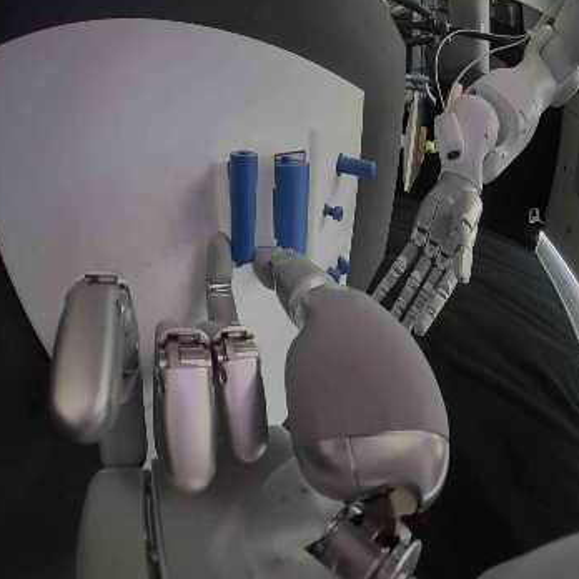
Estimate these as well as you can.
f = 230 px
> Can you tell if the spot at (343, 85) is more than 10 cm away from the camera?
Yes.
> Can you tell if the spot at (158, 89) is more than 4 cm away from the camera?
Yes.
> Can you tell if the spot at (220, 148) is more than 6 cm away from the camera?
Yes.
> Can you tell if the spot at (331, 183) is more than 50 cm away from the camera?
No.
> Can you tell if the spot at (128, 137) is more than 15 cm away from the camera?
No.
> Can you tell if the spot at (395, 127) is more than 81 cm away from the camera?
No.
